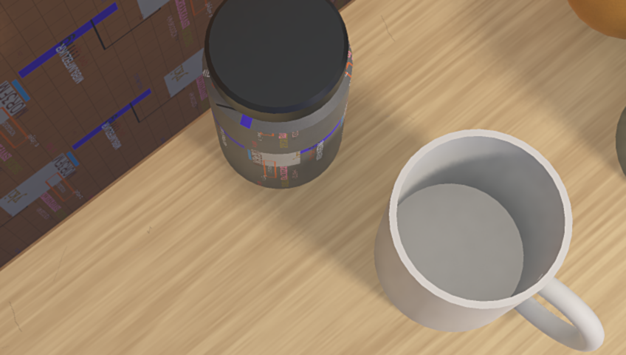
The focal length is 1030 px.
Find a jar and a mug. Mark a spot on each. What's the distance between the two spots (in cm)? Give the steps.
Jar: at (277, 87), depth ≈ 40.0 cm
Mug: at (480, 239), depth ≈ 50.1 cm
Difference across the image ≈ 11.6 cm
Depth difference = 50.1 − 40.0 = 10.1 cm
Straight-line distance = √(difference across the image² + depth difference²) = √(11.6² + 10.1²) = 15.4 cm
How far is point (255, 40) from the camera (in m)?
0.405
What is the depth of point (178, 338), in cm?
49.0
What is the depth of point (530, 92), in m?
0.525
